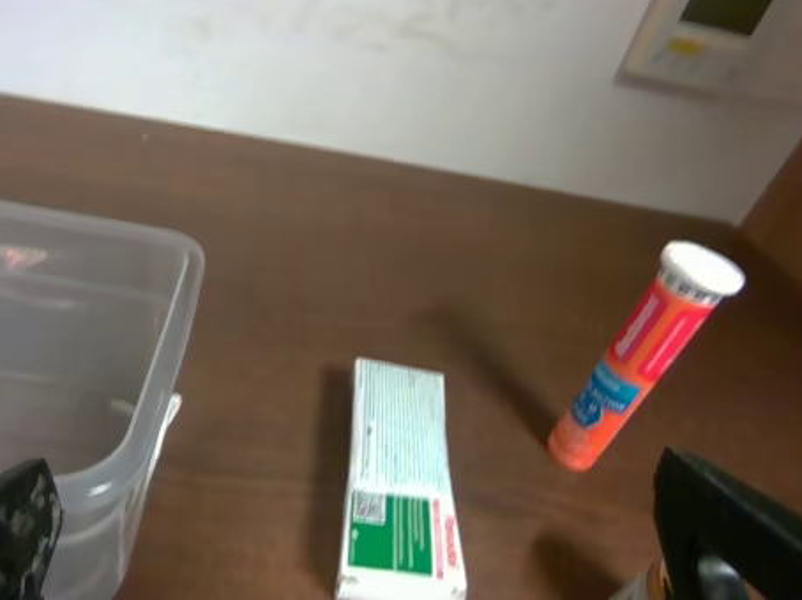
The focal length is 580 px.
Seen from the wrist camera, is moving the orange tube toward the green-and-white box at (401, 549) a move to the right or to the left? Left.
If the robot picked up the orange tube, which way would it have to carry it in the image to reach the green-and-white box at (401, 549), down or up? Down.
